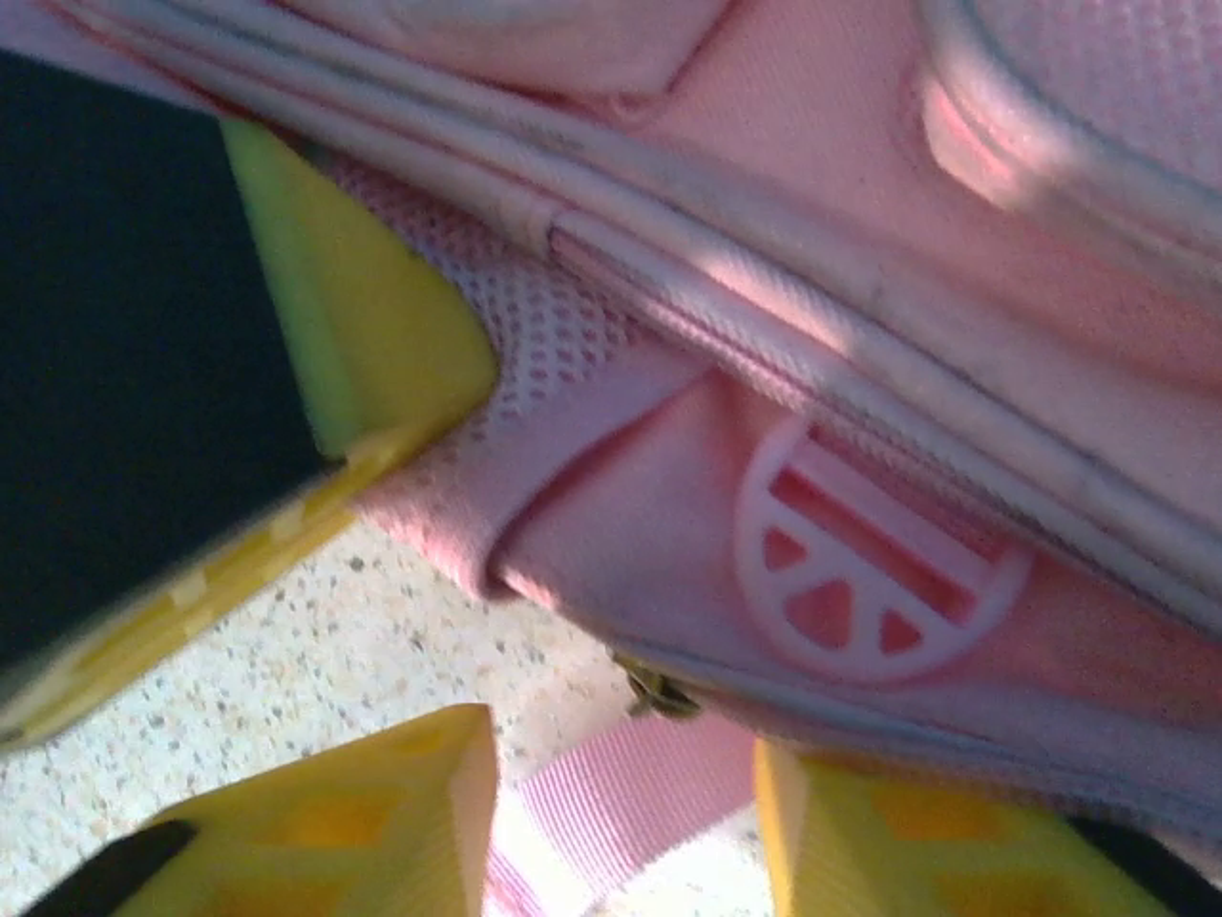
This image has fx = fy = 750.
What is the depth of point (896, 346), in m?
0.078
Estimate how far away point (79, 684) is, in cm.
6.2
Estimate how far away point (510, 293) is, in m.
0.099
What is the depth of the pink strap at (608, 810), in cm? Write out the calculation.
Real size ≈ 2.6 cm
Edges: (570, 753), (645, 866)
Apparent size = √((645 − 570)² + (866 − 753)²) = 136 px
Distance from the camera = focal length × real size ÷ apparent size = 750 × 2.6 ÷ 136 = 14.3 cm
